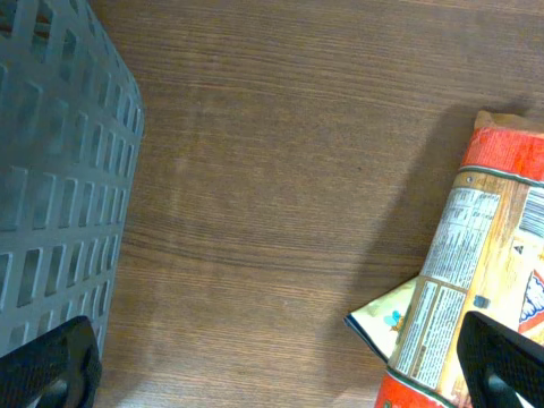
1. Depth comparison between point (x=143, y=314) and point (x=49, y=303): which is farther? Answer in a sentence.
Looking at point (x=143, y=314) and point (x=49, y=303), the one further back is point (x=143, y=314).
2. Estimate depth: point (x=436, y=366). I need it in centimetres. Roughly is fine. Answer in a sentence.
Relative to the camera, point (x=436, y=366) sits at a depth of 27 centimeters.
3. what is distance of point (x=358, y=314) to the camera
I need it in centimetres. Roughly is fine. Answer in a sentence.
From where the picture was taken, point (x=358, y=314) is about 33 centimeters away.
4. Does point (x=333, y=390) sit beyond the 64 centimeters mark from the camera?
no
